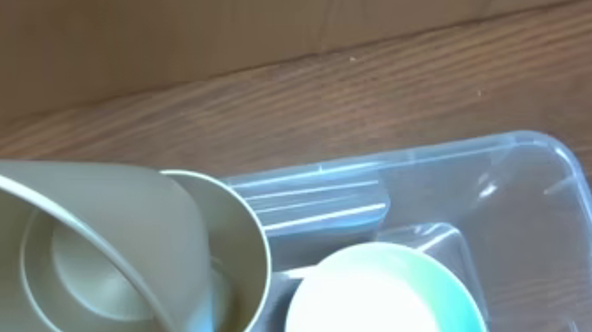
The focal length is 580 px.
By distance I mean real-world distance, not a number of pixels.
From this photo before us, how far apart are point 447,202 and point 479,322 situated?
0.260 ft

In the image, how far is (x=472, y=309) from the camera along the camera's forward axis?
0.37 metres

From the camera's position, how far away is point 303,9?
16.80 inches

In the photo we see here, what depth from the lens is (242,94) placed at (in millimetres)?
482

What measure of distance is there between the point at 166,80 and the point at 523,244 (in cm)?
28.5

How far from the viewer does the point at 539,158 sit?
34.0 centimetres

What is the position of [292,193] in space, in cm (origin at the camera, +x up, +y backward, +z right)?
(-1.5, -32.1, -0.3)

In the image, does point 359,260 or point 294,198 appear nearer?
point 294,198

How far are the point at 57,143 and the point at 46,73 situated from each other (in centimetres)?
7.1

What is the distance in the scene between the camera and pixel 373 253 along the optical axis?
1.238 ft

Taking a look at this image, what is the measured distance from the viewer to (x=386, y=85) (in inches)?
19.54

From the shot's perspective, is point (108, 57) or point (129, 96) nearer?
point (108, 57)

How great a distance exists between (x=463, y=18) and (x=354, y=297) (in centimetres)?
26.8

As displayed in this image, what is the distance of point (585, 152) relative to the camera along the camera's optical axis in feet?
1.61

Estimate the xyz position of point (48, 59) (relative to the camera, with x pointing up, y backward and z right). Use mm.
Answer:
(76, -387, -175)

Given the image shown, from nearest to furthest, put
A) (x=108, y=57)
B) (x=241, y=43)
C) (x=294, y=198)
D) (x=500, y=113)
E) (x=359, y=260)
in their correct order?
(x=294, y=198), (x=359, y=260), (x=108, y=57), (x=241, y=43), (x=500, y=113)

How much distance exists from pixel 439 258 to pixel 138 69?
269 mm

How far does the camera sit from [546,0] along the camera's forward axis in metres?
0.53

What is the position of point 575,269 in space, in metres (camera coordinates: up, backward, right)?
(-0.056, -0.333, 0.149)

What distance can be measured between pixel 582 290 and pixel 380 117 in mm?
207

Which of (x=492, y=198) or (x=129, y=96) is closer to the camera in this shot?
(x=492, y=198)

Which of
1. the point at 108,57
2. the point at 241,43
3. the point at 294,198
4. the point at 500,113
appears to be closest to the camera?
the point at 294,198

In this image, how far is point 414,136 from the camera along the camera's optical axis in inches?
18.98
